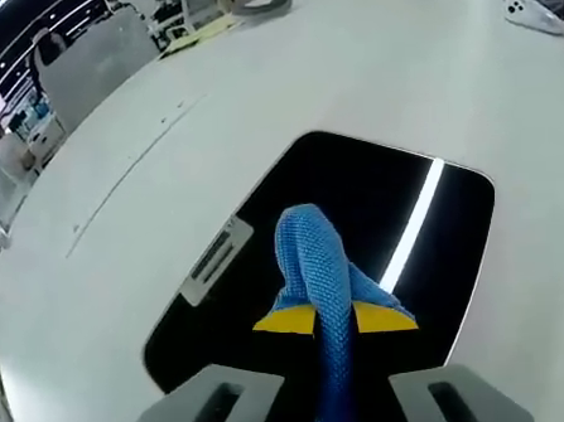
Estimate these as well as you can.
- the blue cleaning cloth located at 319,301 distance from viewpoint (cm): 10.4
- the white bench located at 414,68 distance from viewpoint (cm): 23.7
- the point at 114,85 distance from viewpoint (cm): 75.7
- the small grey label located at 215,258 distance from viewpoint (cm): 17.5
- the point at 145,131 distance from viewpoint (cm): 35.6
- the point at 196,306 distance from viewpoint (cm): 16.0
